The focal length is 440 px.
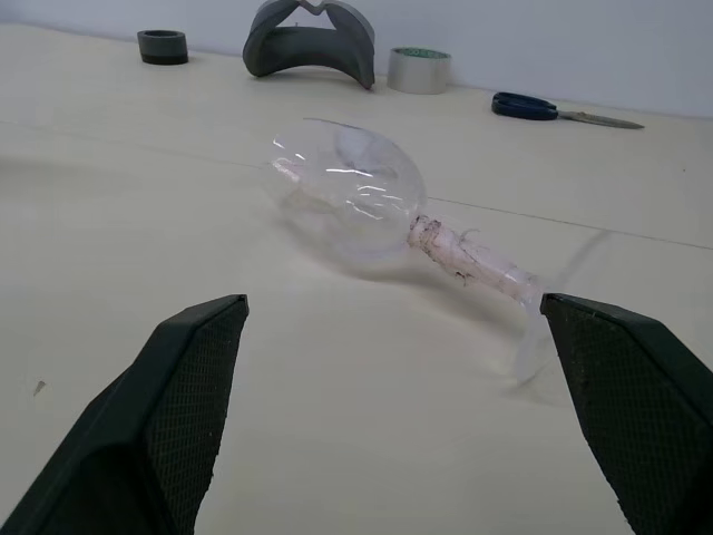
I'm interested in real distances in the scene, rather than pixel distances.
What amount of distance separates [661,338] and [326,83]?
59.9 centimetres

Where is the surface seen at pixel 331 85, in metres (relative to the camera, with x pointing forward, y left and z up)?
(0.595, 0.023, 0.243)

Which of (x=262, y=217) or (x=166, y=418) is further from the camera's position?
(x=262, y=217)

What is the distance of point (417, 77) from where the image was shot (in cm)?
57.6

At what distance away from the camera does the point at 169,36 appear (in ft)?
2.02

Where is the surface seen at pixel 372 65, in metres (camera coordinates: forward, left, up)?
(0.552, -0.031, 0.251)

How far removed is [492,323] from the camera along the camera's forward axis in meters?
0.21

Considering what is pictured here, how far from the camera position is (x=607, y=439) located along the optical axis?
0.08 metres

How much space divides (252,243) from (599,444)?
0.21 meters

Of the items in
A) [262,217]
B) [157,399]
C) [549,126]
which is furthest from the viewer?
[549,126]

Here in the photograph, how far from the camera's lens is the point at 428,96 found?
590mm

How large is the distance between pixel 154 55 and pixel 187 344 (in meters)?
0.68

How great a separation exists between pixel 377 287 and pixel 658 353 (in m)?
0.17

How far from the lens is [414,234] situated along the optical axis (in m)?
0.23

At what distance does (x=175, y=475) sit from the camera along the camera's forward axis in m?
0.06

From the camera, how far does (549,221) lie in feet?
1.02

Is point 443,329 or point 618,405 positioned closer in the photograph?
point 618,405

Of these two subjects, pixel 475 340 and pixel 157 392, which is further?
pixel 475 340

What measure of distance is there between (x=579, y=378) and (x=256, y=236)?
0.21 metres

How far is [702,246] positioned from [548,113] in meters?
0.29

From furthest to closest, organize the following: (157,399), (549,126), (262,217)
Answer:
(549,126)
(262,217)
(157,399)

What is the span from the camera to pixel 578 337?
0.287 feet

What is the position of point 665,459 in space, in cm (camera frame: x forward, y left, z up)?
(6.4, -4.7, -2.9)
